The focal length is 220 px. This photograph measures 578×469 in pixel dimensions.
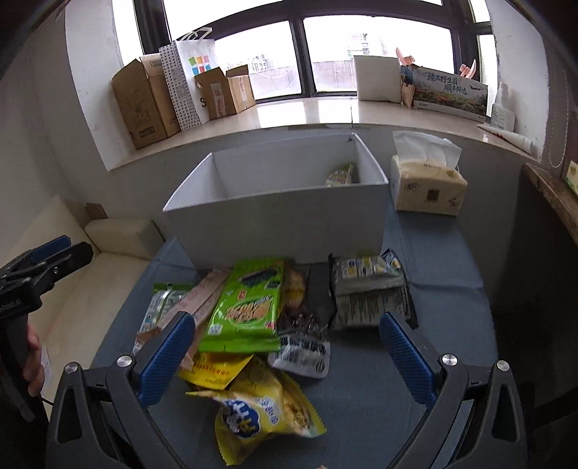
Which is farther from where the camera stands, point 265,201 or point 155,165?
point 155,165

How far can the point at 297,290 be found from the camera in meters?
0.263

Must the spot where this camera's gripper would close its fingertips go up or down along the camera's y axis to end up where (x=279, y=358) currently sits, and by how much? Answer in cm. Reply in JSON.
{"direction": "down", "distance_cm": 6.1}

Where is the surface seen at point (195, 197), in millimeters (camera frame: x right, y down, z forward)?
(-151, -88, 347)

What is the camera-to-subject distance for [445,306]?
0.722 feet

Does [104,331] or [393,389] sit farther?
[104,331]

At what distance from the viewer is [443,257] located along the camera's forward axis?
272 mm

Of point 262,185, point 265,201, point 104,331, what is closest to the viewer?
point 265,201

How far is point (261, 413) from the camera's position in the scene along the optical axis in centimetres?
13.6

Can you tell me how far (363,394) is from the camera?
6.98 inches

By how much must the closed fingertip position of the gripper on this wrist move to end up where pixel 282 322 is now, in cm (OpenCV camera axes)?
(-0.4, 3.8, 9.2)

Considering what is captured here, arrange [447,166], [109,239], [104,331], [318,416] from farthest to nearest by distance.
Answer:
[109,239] → [104,331] → [447,166] → [318,416]

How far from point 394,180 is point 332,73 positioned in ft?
2.375

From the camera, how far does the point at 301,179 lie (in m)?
0.429

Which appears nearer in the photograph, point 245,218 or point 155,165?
point 245,218

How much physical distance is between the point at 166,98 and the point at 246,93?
13.36 inches

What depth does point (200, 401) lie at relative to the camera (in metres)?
0.193

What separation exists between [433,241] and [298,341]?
10.25 inches

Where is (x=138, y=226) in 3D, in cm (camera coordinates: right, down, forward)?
(-59.0, -9.3, 74.9)

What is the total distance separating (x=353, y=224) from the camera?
10.11 inches

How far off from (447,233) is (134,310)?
0.538m

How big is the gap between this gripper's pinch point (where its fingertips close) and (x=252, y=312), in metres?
0.085

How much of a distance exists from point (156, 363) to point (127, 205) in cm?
96.5

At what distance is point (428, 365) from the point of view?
0.196ft

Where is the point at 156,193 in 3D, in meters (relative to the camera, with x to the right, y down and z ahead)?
(-0.454, -0.199, 0.673)

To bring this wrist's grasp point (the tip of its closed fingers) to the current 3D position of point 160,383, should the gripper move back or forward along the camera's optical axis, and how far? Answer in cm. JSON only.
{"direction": "back", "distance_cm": 6.4}

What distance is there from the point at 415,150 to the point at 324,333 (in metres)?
0.333
